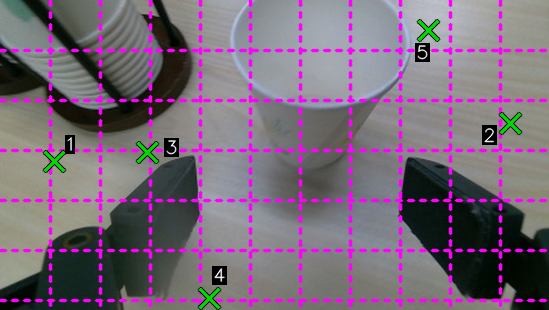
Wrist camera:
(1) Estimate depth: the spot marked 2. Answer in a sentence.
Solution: The camera sees the spot marked 2 at a depth of 177 millimetres.
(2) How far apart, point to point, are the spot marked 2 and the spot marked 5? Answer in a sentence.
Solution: distance from the spot marked 2 to the spot marked 5 is roughly 91 millimetres
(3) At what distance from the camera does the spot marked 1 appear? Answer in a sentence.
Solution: The spot marked 1 lies at roughly 188 millimetres from the camera.
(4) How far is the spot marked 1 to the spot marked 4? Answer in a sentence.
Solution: Between the spot marked 1 and the spot marked 4, the distance is 141 millimetres.
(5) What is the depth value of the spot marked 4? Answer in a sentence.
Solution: From the lens, the spot marked 4 is about 146 millimetres away.
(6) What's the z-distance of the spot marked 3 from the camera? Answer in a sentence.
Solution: In camera coordinates, the spot marked 3 has a depth of 186 millimetres.
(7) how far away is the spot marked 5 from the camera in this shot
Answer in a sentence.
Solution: The image puts the spot marked 5 at a depth of 215 millimetres.
